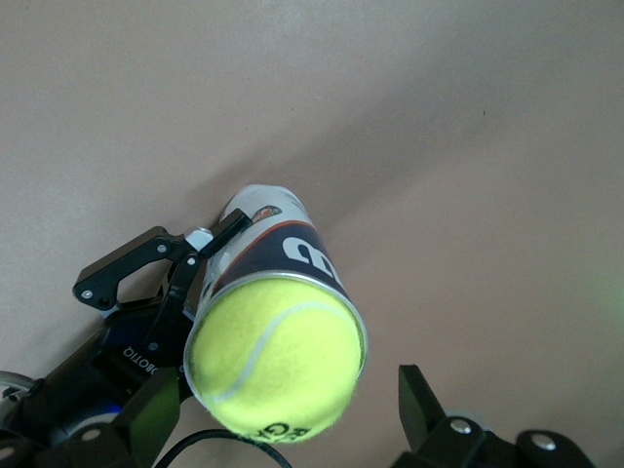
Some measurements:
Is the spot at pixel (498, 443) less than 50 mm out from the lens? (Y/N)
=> N
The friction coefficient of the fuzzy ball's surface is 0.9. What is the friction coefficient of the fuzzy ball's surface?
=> 0.9
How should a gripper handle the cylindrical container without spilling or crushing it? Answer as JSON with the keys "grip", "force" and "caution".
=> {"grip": "hold it around its sides", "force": "gentle but firm", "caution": "avoid tipping the open end down so the contents do not fall out"}
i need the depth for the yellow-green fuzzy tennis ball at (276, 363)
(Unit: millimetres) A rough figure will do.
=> From the look of it, the yellow-green fuzzy tennis ball at (276, 363) is 137 mm from the camera.
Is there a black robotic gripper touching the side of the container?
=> Yes, a black gripper finger is against the side of the container.
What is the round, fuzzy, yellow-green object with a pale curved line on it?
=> It is a tennis ball.
